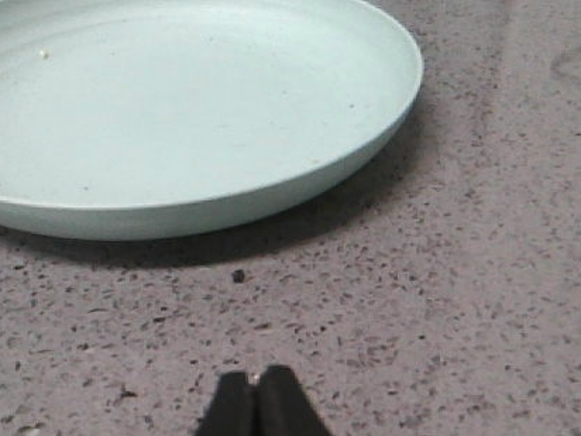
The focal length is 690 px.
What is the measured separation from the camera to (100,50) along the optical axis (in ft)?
1.059

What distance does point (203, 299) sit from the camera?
0.641ft

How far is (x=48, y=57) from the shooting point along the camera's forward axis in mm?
317

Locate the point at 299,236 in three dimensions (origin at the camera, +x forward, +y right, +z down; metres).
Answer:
(0.220, 0.003, 0.006)

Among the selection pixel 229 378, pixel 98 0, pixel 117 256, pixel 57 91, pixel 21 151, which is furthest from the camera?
pixel 98 0

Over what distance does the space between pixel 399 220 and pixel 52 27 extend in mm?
197

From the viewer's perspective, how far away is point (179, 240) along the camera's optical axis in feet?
0.710

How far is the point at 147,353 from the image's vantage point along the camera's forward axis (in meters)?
0.179

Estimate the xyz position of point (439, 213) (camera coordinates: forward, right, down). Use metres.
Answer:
(0.231, 0.049, -0.001)

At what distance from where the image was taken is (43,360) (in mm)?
176

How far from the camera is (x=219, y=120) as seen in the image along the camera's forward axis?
0.898 ft

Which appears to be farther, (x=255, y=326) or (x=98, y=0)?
(x=98, y=0)

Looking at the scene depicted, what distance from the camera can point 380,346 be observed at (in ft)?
0.601

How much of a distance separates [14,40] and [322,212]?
17.8cm

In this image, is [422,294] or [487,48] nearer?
[422,294]

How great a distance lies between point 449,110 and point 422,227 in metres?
0.084

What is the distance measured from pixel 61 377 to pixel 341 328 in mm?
74

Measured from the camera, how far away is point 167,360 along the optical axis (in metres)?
0.177

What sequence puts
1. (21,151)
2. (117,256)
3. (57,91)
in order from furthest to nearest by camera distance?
(57,91) > (21,151) > (117,256)

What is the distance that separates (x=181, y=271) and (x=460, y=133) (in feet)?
0.427

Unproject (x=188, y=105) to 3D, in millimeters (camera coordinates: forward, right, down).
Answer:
(283, -42, -46)

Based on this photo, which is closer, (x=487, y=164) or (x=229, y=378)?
(x=229, y=378)

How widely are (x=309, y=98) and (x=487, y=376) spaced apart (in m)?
0.151
